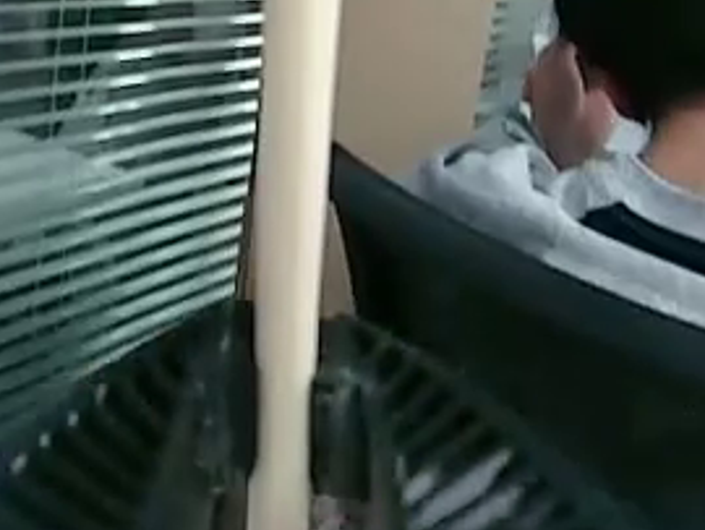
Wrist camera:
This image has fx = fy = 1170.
**I want to know how far pixel (142, 442) is from pixel (220, 259). Measure in centimeters. Roughly is fine. Digits only.**
105

**How far is pixel (84, 301) from me, looking through this camera? Measure in centimeters. Roughly is fine. Digits only.**
104

**Which is the more faraway one, pixel (144, 426) or pixel (270, 520)?**
pixel (270, 520)

**distance pixel (552, 494) and pixel (144, 426)
Measure in centimeters. Roughly is fine. Digits only.**
4

**Out of pixel (220, 259) and pixel (142, 442), which is closer in?**
pixel (142, 442)

**how far away is pixel (552, 494) from the camera in this shot
Measure in centimeters. Roughly is fine. Digits only.**
10

**What distance is pixel (150, 262) from the camera at? Measure in centimeters. Roughly is fine. Digits only.**
108

**Tell me how far it is between pixel (84, 301) and pixel (270, 520). Measure in centimeters. Roughly is fine. Digits only.**
93

